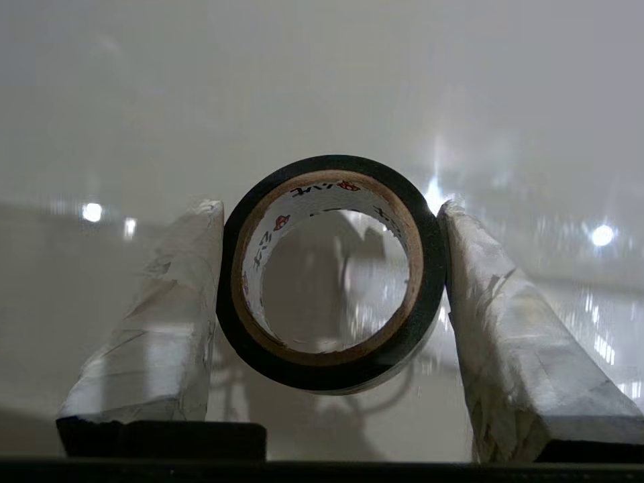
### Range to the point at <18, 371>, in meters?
That's 0.458 meters.

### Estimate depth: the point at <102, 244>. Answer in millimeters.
449 millimeters.

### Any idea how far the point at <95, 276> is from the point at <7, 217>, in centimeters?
I get 12.6 centimeters.

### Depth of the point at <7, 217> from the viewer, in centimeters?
Roughly 45.9 centimeters.

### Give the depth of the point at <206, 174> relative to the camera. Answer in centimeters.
Maybe 44.3 centimeters.

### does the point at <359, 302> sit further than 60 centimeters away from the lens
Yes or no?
no

